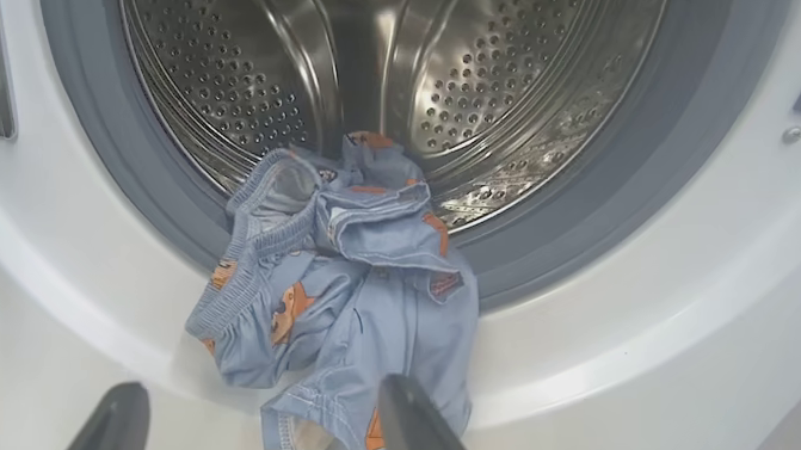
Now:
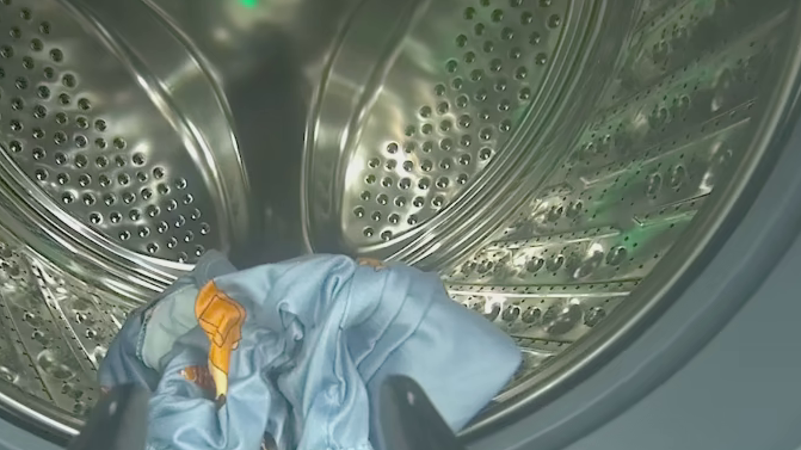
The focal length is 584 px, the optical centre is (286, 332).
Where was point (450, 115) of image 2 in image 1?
[500, 46]
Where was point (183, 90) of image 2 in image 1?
[299, 23]
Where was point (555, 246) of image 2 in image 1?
[575, 144]
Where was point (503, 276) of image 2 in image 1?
[534, 170]
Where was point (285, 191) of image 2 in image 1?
[369, 104]
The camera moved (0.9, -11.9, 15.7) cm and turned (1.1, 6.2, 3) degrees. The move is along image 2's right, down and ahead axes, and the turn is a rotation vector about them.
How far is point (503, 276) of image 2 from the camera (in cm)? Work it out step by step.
Match in image 1: (534, 170)
Lens distortion: small
Corrected for the turn = (534, 170) rotated by (-1.1, -6.2, -3) degrees = (453, 177)
Parallax in y = 177 - 276 = -99 px
Pixels from centre = 177 - 332 = -155 px
Depth = (focal length * move down - pixels from centre * move ahead) / parallax = (584 * (-11.9) - (-155) * 15.7) / (-99) = (-6949.6 - (-2433.5)) / (-99) = -4516.1 / (-99) = 45.6 cm
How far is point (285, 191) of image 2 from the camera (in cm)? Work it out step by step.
Match in image 1: (369, 104)
Lens distortion: small
Corrected for the turn = (369, 104) rotated by (-1.1, -6.2, -3) degrees = (293, 116)
Parallax in y = 116 - 191 = -75 px
Pixels from centre = 116 - 332 = -216 px
Depth = (focal length * move down - pixels from centre * move ahead) / parallax = (584 * (-11.9) - (-216) * 15.7) / (-75) = (-6949.6 - (-3391.2)) / (-75) = -3558.4 / (-75) = 47.4 cm
